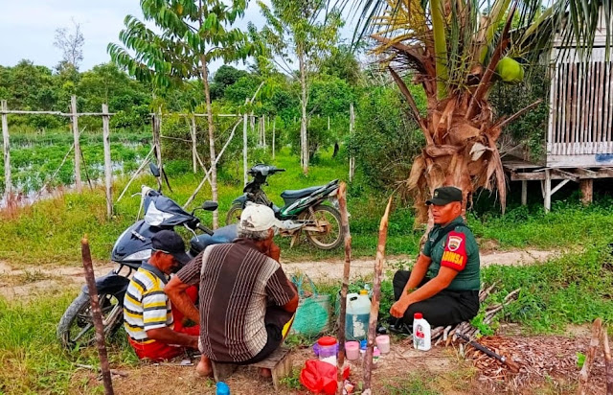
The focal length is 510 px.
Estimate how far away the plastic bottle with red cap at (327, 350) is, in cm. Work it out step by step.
Edges: (329, 335), (329, 363)
Physical span ≈ 21.2 cm
Span in the image = 363 - 335 = 28 px
Distance from the camera = focal length · physical span / span in the image = 510 · 21.2 / 28 = 386.1 cm
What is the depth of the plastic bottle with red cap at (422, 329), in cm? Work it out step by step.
Edges: (420, 312), (420, 350)
Physical span ≈ 30.0 cm
Span in the image = 350 - 312 = 38 px
Distance from the camera = focal length · physical span / span in the image = 510 · 30.0 / 38 = 402.6 cm
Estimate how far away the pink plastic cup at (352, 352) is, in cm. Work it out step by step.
Edges: (352, 341), (352, 360)
Physical span ≈ 15.0 cm
Span in the image = 360 - 341 = 19 px
Distance from the camera = focal length · physical span / span in the image = 510 · 15.0 / 19 = 402.6 cm
